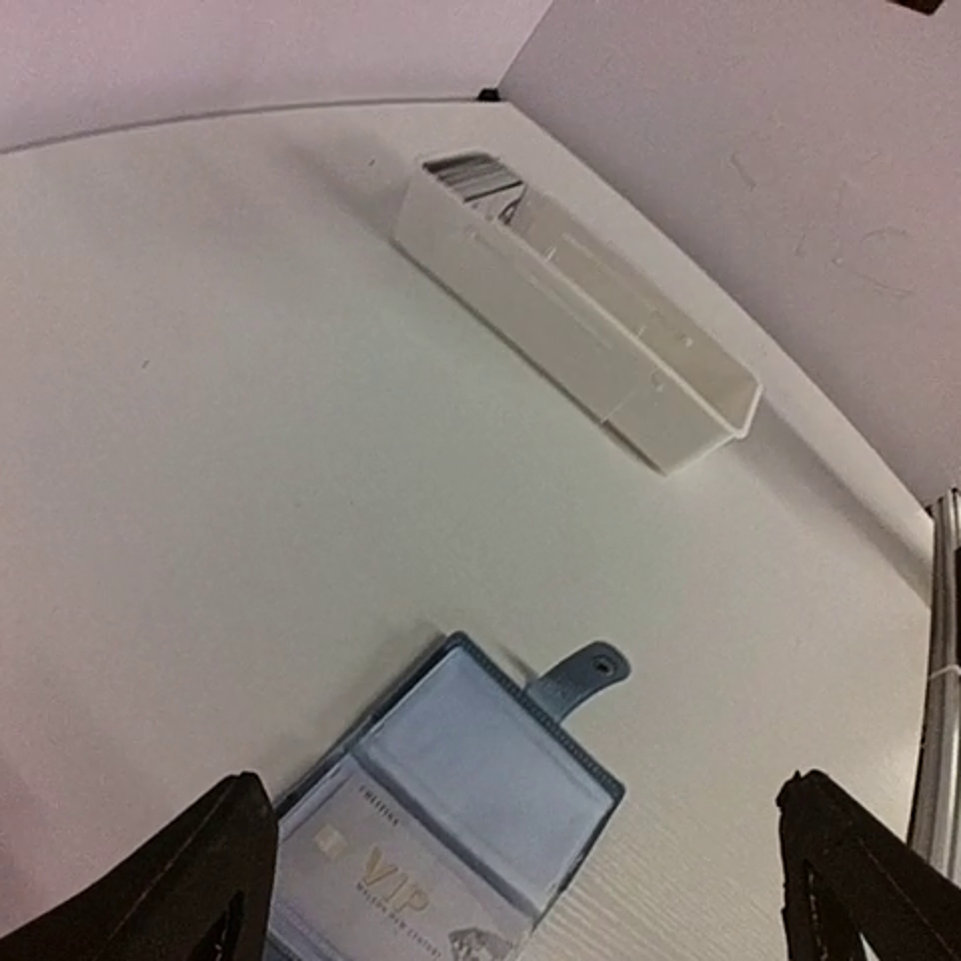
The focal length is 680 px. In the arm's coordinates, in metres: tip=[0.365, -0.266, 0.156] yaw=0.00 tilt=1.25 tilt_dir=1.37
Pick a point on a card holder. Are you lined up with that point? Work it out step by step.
Card holder: at (447, 821)
Spot straight below the gripper: (294, 895)
Offset right in the image ≈ 0.052 m
Offset up in the image ≈ 0.036 m
Image right, in the arm's axes = (cos(yaw), sin(yaw)) = (cos(0.00), sin(0.00)) = (1.000, 0.000)
Image up, in the arm's axes = (-sin(yaw), cos(yaw)) = (0.000, 1.000)
Move = offset right × image right + offset up × image up = 0.052 × (1.000, 0.000) + 0.036 × (0.000, 1.000) = (0.052, 0.036) m
New position = tip + move = (0.365, -0.266) + (0.052, 0.036) = (0.417, -0.230) m
Distance to move = √(0.052² + 0.036²) = 0.063 m
Lined up (within 0.02 m)? 0.063 ≥ 0.02, so no
